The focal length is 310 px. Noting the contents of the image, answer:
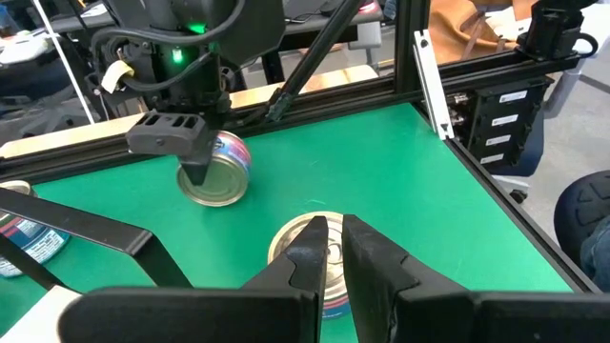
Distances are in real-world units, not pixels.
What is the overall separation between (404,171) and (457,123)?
0.221 metres

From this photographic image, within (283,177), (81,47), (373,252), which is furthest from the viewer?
(81,47)

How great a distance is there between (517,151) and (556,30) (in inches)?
8.17

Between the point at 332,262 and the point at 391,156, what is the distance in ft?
0.637

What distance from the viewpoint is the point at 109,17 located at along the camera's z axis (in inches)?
25.72

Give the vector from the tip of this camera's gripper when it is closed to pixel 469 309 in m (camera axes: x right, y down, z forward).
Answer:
(0.009, -0.003, -0.074)

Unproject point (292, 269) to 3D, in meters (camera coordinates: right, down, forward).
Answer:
(-0.003, 0.020, 0.066)

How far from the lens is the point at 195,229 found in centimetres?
35.2

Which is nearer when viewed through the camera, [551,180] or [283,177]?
[283,177]

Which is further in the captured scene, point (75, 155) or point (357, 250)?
point (75, 155)

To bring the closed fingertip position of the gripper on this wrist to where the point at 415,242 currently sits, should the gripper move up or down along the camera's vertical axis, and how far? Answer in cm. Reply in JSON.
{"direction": "down", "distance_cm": 4.7}

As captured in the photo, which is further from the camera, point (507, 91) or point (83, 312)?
point (507, 91)

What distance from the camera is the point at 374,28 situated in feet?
2.443

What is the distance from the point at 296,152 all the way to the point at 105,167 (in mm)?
301

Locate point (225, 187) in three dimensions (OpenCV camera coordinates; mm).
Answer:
(-92, 15, 346)

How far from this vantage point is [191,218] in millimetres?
365

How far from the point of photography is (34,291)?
0.322 metres

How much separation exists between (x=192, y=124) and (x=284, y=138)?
219mm

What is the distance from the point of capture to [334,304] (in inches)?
9.09

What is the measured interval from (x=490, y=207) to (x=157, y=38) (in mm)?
339

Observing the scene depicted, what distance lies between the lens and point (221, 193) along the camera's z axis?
35.2cm

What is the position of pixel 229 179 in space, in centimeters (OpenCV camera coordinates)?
(-8.6, 0.6, 33.8)

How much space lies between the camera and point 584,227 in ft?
1.747

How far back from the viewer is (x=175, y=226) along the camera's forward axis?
0.360 m

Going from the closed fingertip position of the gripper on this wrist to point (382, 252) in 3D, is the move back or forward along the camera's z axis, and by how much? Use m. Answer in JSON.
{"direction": "back", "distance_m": 0.035}

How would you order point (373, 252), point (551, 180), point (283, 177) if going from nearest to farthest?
point (373, 252) < point (283, 177) < point (551, 180)

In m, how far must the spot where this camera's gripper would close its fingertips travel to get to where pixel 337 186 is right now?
0.260
